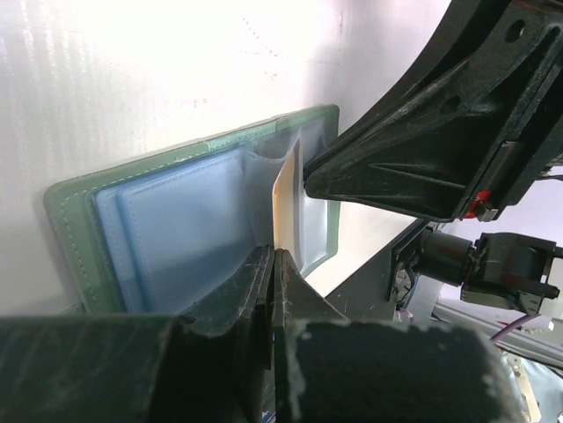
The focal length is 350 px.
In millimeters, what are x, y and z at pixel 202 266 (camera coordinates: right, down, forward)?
(-32, 24, 147)

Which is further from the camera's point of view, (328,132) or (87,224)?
(328,132)

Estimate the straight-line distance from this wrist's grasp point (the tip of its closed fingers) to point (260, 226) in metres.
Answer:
0.024

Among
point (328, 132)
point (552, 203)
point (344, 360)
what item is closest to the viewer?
point (344, 360)

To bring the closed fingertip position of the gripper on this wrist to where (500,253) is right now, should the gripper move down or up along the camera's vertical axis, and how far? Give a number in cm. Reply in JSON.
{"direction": "down", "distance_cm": 3.2}

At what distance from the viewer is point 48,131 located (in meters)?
0.094

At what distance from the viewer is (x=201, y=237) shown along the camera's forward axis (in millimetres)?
142

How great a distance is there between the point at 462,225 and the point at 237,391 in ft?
2.455

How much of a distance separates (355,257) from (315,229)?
10.1 cm

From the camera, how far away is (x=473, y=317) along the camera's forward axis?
2.308ft

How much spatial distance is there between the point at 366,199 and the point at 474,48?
8.5cm

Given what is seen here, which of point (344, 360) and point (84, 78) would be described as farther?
point (84, 78)

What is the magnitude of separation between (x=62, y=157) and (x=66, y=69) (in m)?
0.024

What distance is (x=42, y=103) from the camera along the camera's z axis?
91 millimetres

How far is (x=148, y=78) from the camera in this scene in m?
0.112

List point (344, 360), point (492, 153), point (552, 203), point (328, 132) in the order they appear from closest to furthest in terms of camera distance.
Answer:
point (344, 360) < point (492, 153) < point (328, 132) < point (552, 203)

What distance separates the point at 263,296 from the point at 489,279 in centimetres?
37.4

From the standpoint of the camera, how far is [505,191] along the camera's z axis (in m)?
0.165

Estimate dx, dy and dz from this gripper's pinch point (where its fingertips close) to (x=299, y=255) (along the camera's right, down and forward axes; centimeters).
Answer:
(1.7, 1.0, 5.4)

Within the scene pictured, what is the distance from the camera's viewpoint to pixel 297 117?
0.178 metres

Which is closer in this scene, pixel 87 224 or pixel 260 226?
pixel 87 224

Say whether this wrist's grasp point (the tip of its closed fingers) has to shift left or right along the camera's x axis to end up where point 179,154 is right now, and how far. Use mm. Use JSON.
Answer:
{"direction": "left", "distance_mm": 32}

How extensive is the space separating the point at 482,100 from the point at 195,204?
12.6 cm

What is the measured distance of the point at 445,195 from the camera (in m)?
0.177

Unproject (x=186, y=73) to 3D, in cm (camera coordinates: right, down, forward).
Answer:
(-3.3, -4.9, 12.3)

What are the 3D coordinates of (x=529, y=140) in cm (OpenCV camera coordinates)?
(11.1, -3.1, 14.9)

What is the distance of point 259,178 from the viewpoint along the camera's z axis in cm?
16.2
